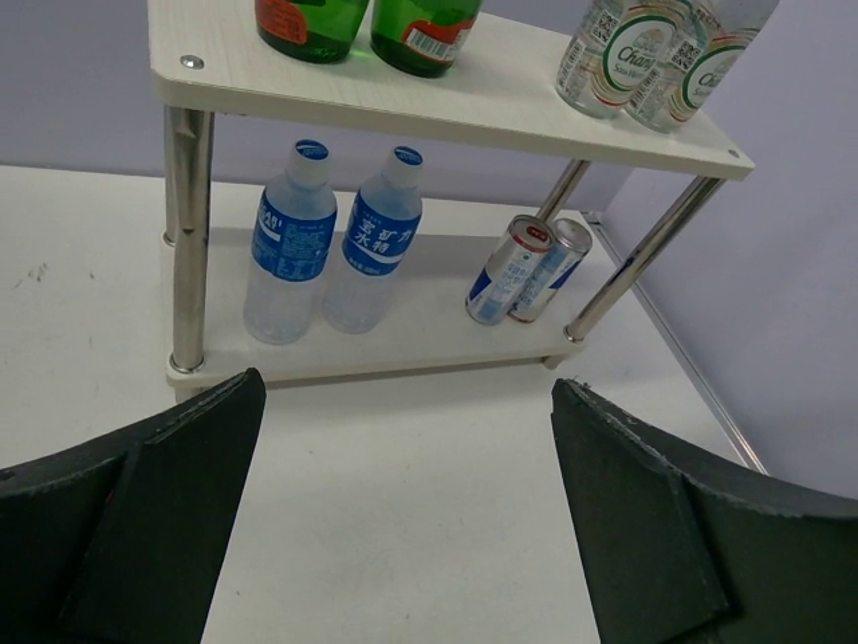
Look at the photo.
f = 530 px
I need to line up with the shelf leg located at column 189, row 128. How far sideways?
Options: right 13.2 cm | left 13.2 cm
left 13.2 cm
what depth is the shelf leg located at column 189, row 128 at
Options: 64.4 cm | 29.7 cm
29.7 cm
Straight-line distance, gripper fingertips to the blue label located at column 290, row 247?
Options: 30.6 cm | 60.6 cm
30.6 cm
